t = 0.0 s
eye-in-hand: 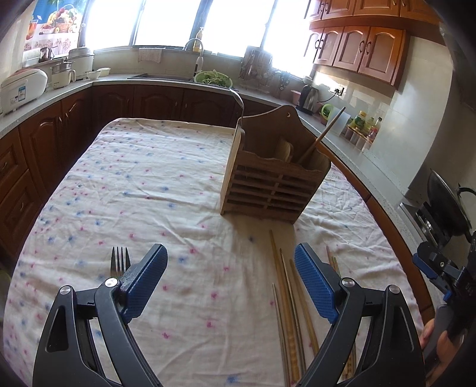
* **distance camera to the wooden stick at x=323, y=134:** 28 centimetres
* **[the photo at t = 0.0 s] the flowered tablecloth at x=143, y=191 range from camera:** 29 centimetres
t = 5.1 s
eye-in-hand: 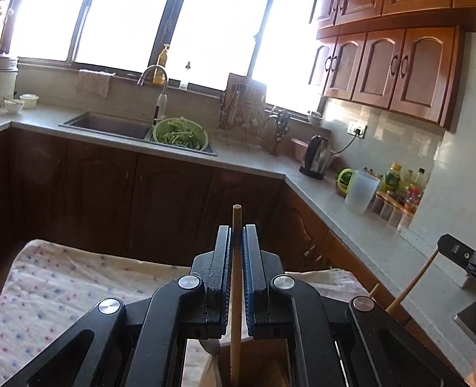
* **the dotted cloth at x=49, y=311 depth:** 31 centimetres
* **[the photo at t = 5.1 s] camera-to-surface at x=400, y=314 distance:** 53 centimetres
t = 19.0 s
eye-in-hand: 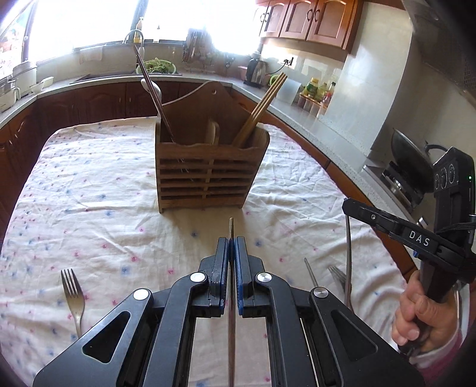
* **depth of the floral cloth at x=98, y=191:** 26 centimetres
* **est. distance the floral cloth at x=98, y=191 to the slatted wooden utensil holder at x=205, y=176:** 19 centimetres
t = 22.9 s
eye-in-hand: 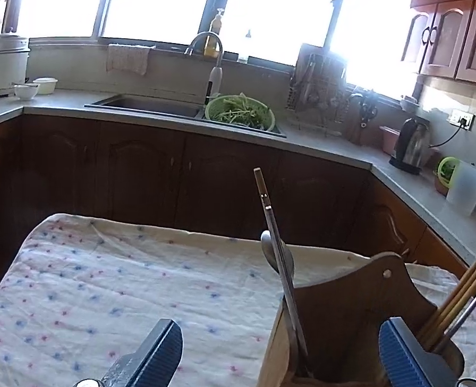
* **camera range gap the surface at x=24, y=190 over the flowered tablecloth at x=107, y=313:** 86 centimetres
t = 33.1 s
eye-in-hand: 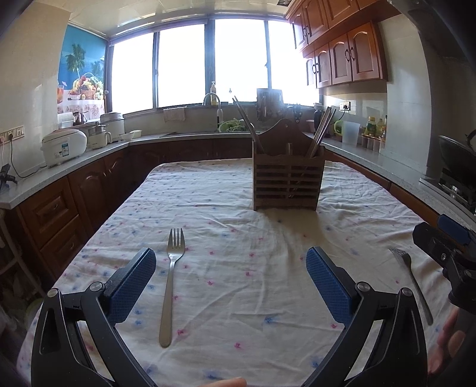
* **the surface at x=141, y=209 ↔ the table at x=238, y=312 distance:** 32 centimetres
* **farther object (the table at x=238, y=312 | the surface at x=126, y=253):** the surface at x=126, y=253
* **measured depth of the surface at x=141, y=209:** 39 centimetres
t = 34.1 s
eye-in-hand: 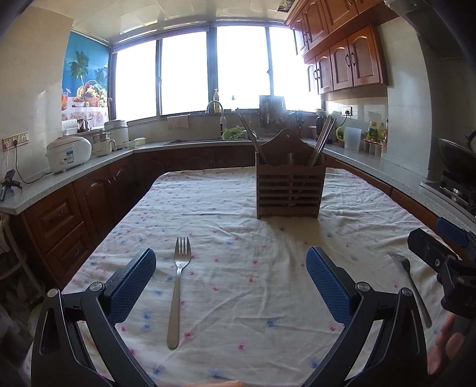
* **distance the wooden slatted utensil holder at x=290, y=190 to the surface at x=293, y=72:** 208 centimetres
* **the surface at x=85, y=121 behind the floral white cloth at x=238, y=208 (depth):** 84 centimetres
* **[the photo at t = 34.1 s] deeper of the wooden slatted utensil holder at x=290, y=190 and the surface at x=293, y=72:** the surface at x=293, y=72
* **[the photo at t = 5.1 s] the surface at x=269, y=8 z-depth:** 155 centimetres
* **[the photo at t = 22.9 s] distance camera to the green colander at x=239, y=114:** 140 centimetres
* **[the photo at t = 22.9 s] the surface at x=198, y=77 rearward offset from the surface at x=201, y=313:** 121 centimetres
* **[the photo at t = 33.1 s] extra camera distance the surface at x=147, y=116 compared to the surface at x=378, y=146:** 91 centimetres
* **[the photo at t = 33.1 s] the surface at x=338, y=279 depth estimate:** 7 centimetres
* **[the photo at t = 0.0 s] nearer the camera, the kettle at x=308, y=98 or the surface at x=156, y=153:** the surface at x=156, y=153
